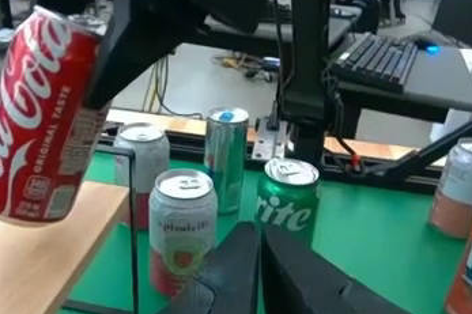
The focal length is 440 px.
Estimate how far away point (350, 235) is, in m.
0.568
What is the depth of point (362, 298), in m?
0.067
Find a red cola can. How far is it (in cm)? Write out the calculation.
Position in the image: (41, 131)
Edges: (10, 222), (78, 18)
Span in pixels = √((78 - 10)² + (222 - 18)²) = 215 px
Physical span ≈ 12.2 cm
Distance from the camera = focal length · physical span / span in pixels = 440 · 12.2 / 215 = 25.0 cm
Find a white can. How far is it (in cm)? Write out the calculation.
Position in the image: (182, 210)
Edges: (150, 232), (215, 232)
Span in pixels = 215 - 150 = 65 px
Physical span ≈ 6.1 cm
Distance from the camera = focal length · physical span / span in pixels = 440 · 6.1 / 65 = 41.3 cm
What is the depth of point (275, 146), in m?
0.749
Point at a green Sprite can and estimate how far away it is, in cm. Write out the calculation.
Position in the image: (289, 192)
Edges: (258, 192), (318, 204)
Span in pixels = √((318 - 258)² + (204 - 192)²) = 61 px
Physical span ≈ 6.1 cm
Distance from the camera = focal length · physical span / span in pixels = 440 · 6.1 / 61 = 44.0 cm
